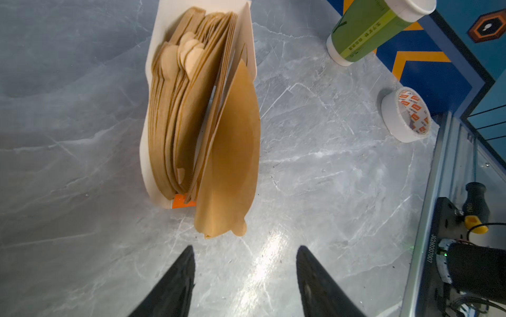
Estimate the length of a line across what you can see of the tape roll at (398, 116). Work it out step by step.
Real size ≈ 8.7 cm
Edge pixels: (394, 91), (418, 139)
Apparent size = √((418 − 394)² + (139 − 91)²) = 54 px
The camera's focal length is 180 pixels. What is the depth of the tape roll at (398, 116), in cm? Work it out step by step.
Distance = focal length × real size / apparent size = 180 × 8.7 / 54 = 29.0 cm
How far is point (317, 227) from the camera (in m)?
0.224
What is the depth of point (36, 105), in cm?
15.7
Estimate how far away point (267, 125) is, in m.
0.233
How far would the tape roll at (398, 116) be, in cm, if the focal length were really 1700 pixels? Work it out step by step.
Distance = focal length × real size / apparent size = 1700 × 8.7 / 54 = 273.9 cm
